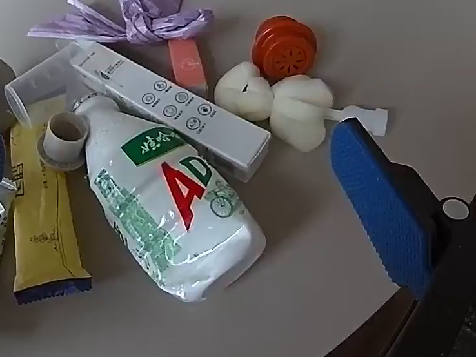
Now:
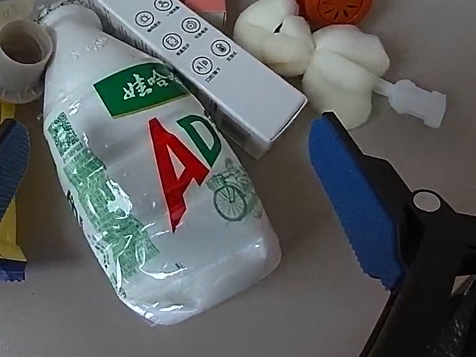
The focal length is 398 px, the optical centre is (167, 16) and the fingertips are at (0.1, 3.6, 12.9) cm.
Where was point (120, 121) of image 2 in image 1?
[141, 167]
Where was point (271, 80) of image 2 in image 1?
[244, 126]
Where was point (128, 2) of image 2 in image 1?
[134, 88]
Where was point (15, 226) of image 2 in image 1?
[78, 254]
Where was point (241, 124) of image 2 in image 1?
[227, 159]
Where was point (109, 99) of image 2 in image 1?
[132, 155]
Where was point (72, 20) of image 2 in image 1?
[98, 107]
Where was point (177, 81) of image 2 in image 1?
[176, 136]
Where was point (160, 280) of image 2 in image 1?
[185, 267]
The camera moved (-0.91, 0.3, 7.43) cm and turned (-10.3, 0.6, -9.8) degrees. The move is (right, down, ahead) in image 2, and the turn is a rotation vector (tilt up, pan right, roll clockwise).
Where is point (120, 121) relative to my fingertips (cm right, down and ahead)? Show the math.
Same point in image 1: (141, 167)
Lens distortion: too large to triangulate
Estimated depth ≈ 13.4 cm
Right of the camera = (x − centre x) × depth ÷ focal length = (120 − 167) × 13.4 ÷ 398 = -1.6 cm
Down from the camera = (y − centre y) × depth ÷ focal length = (121 − 16) × 13.4 ÷ 398 = 3.5 cm
From the fingertips = (right, down, depth) − fingertips = (-1.6, 3.5, 13.4) − (0.1, 3.6, 12.9) = (-1.7, -0.1, 0.5) cm
Between the fingers? yes
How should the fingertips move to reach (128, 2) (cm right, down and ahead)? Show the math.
Same point in image 1: (134, 88)
Lens distortion: small
Without the rotation = (134, 88) rotated by (10.3, -0.6, 9.8) degrees = (125, 9)
Parallax in y = 9 − 2 = 7 px, too small to triangulate
Estimated depth ≈ 18.1 cm
Right of the camera = (x − centre x) × depth ÷ focal length = (128 − 167) × 18.1 ÷ 398 = -1.8 cm
Down from the camera = (y − centre y) × depth ÷ focal length = (2 − 16) × 18.1 ÷ 398 = -0.6 cm
From the fingertips = (right, down, depth) − fingertips = (-1.8, -0.6, 18.1) − (0.1, 3.6, 12.9) = (-1.9, -4.2, 5.2) cm
Between the fingers? no
